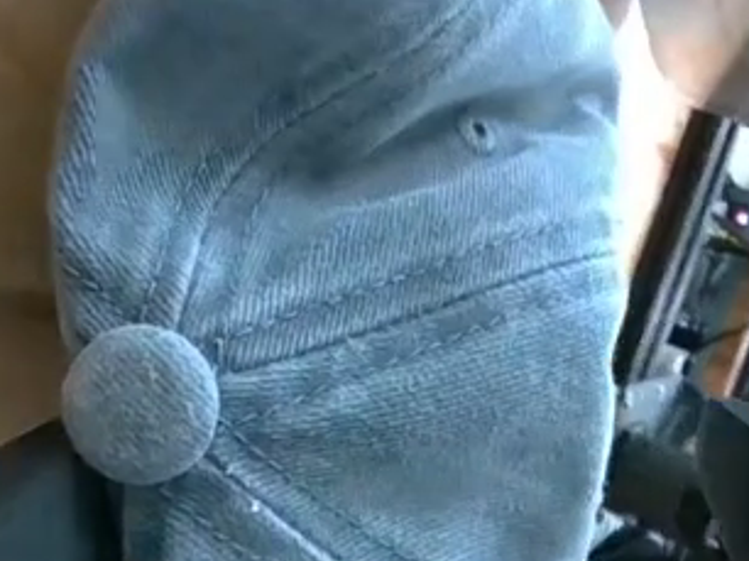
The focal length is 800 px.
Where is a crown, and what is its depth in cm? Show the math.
Pixel: (370, 221)
Edge pixels: (57, 293), (625, 293)
Span in the image = 625 - 57 = 568 px
True span ≈ 7.5 cm
Distance from the camera = focal length × true span / span in the image = 800 × 7.5 / 568 = 10.6 cm
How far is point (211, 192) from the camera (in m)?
0.09
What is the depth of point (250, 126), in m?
0.09
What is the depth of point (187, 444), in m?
0.08
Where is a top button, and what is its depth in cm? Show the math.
Pixel: (138, 398)
Edge pixels: (140, 324), (140, 483)
Span in the image = 483 - 324 = 159 px
True span ≈ 1.7 cm
Distance from the camera = focal length × true span / span in the image = 800 × 1.7 / 159 = 8.6 cm
